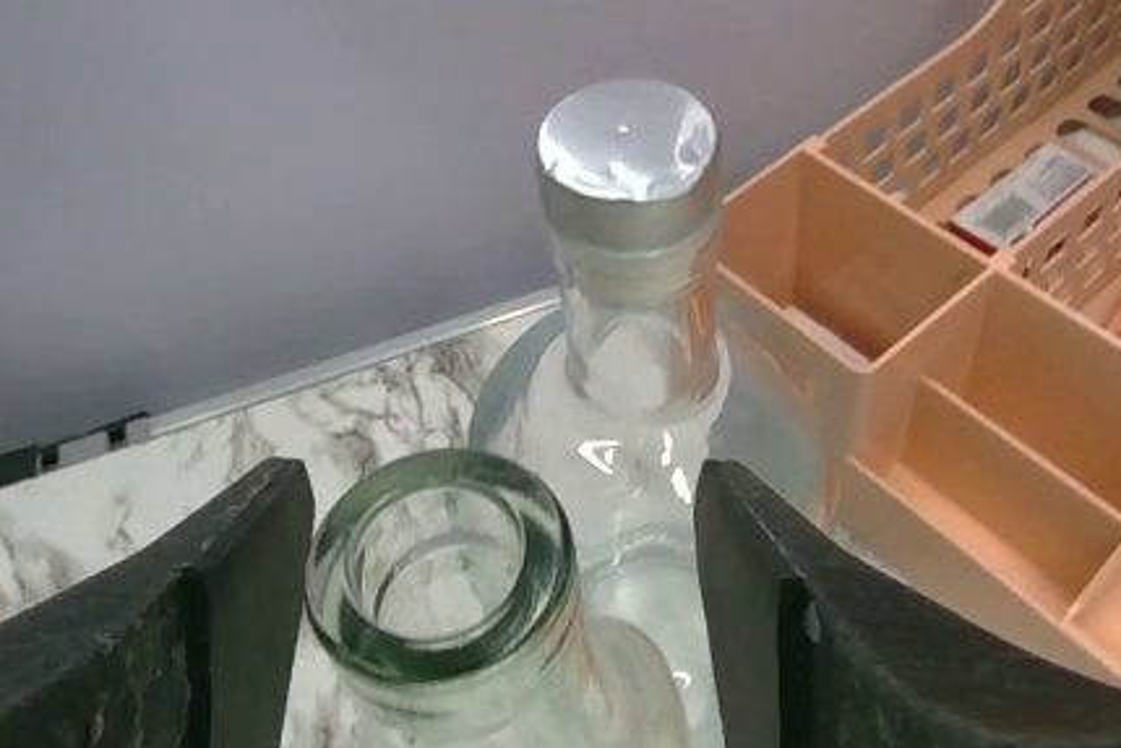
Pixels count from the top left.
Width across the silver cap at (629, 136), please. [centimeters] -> 3.1 cm.
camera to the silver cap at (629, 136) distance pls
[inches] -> 7.7 in.
